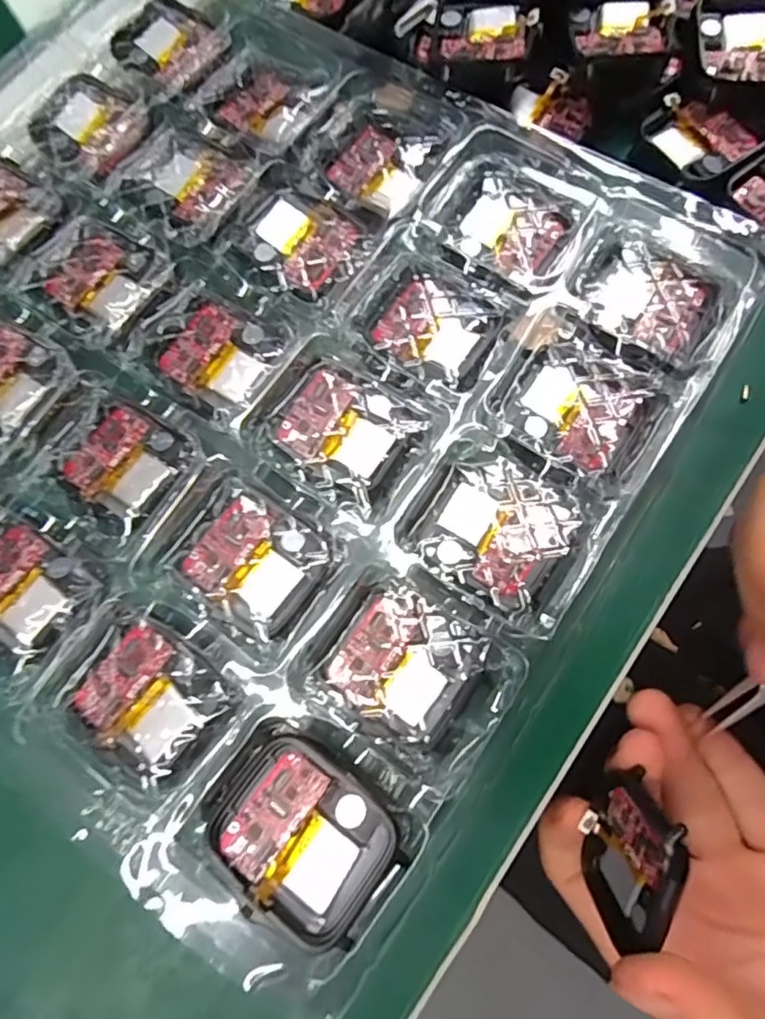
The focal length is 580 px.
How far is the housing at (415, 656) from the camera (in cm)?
16.9
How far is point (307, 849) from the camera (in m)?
0.146
